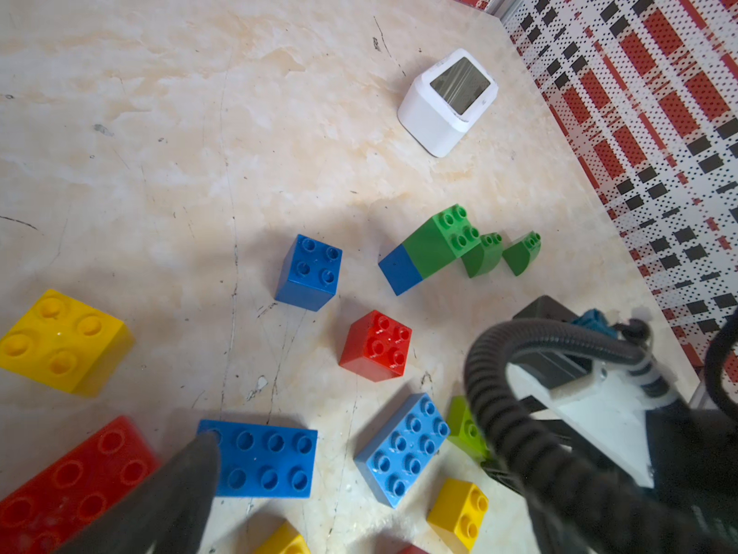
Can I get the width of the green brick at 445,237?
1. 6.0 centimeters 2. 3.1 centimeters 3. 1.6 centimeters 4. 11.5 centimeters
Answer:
2
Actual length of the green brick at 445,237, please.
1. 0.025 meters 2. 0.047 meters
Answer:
2
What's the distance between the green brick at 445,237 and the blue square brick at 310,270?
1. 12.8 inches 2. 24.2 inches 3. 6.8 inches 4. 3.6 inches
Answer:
4
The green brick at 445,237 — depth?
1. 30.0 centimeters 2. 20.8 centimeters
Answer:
2
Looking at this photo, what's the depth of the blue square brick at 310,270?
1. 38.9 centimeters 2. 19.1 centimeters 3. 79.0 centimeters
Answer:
2
